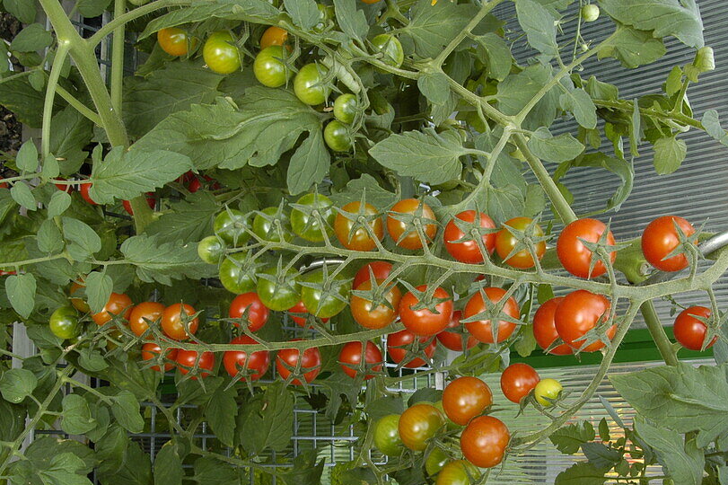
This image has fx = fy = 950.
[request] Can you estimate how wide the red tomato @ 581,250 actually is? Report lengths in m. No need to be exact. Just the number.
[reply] 0.03
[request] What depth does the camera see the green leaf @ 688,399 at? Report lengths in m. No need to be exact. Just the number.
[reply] 0.47
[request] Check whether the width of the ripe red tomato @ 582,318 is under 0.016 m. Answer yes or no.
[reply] No.
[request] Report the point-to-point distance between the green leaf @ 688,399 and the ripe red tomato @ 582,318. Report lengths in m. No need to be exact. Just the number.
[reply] 0.07
